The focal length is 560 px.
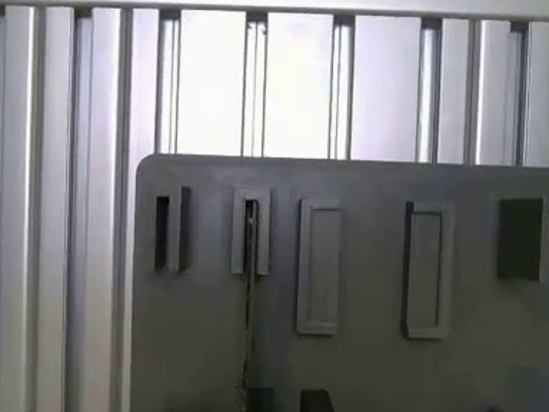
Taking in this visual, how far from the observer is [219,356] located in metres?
0.246

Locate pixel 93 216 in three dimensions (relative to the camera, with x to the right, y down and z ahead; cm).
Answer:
(-8.3, 0.5, 25.4)

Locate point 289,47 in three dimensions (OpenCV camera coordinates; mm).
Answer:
(7, -72, 260)

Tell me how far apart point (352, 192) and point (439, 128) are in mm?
52

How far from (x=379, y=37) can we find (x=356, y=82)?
0.074 feet

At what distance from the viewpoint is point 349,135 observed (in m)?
0.261

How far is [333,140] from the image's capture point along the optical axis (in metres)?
0.261

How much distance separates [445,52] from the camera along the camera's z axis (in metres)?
0.264

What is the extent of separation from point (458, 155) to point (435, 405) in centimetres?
11.3

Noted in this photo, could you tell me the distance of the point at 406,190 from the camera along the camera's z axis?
25.2 cm

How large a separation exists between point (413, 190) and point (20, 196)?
0.178 metres

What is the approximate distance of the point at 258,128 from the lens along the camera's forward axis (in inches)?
10.24

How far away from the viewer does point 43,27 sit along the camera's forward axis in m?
0.256

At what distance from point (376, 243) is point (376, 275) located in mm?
14

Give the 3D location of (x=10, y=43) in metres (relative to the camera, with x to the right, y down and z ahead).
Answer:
(-0.121, -0.074, 0.254)

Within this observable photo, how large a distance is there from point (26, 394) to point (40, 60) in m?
0.154

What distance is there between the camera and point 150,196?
0.741 ft

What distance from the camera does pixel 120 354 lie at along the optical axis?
9.94 inches
